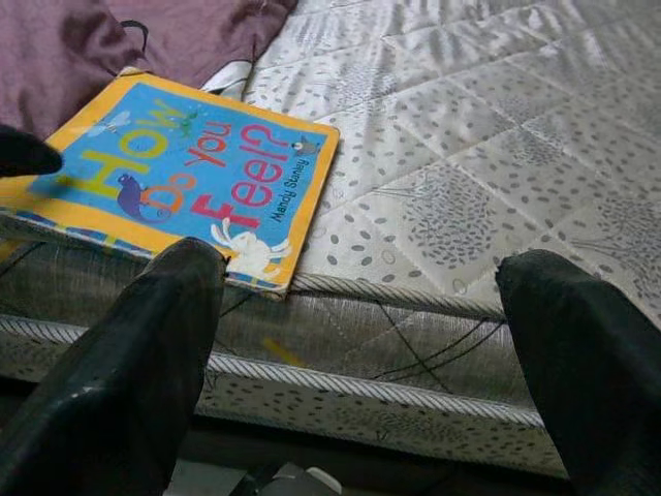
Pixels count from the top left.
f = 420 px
Along the camera's viewing axis, pixel 182,323 is 0.072 m out.
Of pixel 64,33 and pixel 387,381, nearest the camera position is pixel 387,381.
The depth gap between pixel 172,254 and the farther pixel 418,431 is 0.248 m.
Pixel 20,283 has a depth from the camera of 0.276 m.
